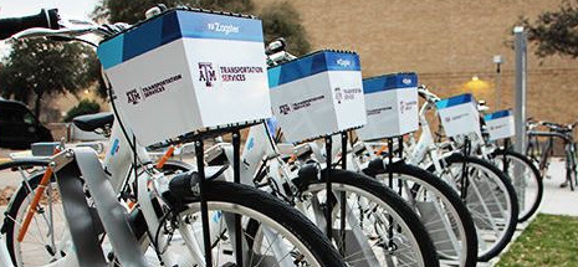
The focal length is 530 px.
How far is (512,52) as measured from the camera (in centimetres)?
2198

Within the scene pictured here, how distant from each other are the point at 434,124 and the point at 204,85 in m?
20.9

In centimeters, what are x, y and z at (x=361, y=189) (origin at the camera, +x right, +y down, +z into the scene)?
(28, 21, 201)

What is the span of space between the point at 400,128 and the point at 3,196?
13.8ft

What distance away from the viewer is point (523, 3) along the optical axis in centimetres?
2086

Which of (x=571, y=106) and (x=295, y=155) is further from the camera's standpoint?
(x=571, y=106)

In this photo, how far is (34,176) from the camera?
2.50m

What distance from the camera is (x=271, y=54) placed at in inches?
87.8

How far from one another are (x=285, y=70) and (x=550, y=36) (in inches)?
667

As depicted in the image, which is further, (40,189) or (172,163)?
(172,163)

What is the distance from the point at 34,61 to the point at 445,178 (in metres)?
3.49

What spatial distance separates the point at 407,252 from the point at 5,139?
5516 mm

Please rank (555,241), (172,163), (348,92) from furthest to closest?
(555,241) → (172,163) → (348,92)

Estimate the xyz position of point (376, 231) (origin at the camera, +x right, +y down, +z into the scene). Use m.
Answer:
(0.42, 0.47, 2.51)

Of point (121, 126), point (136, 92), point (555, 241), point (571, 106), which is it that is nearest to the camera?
point (136, 92)

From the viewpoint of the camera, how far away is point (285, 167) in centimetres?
200

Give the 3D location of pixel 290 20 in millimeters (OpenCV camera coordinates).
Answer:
(55, -4277, 20110)

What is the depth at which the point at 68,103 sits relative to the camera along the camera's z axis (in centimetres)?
529

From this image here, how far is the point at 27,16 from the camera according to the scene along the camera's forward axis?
1.54m

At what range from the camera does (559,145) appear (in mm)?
12937

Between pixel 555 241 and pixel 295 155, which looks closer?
pixel 295 155

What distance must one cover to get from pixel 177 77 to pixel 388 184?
169cm

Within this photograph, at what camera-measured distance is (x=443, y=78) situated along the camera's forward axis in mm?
22304
